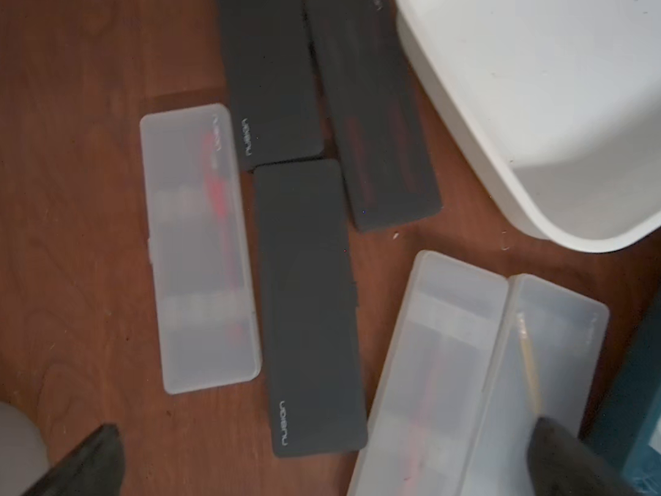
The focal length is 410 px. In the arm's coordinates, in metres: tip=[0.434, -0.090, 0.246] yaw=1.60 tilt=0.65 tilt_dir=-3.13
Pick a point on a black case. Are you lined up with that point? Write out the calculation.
Black case: at (304, 260)
Where the gripper would land, going straight down: (327, 322)
Gap right in the picture ≈ -0.017 m
Gap up in the picture ≈ 0.043 m
Picture right, in the arm's axes = (cos(yaw), sin(yaw)) = (cos(1.60), sin(1.60)) = (-0.029, 1.000)
Picture up, in the arm's axes = (-sin(yaw), cos(yaw)) = (-1.000, -0.029)
Move = gap right × picture right + gap up × picture up = -0.017 × (-0.029, 1.000) + 0.043 × (-1.000, -0.029) = (-0.043, -0.018) m
Target = tip + move = (0.434, -0.090) + (-0.043, -0.018) = (0.391, -0.108) m
Distance to move = √((-0.043)² + (-0.018)²) = 0.047 m
Lined up (within 0.02 m)? 0.047 ≥ 0.02, so no
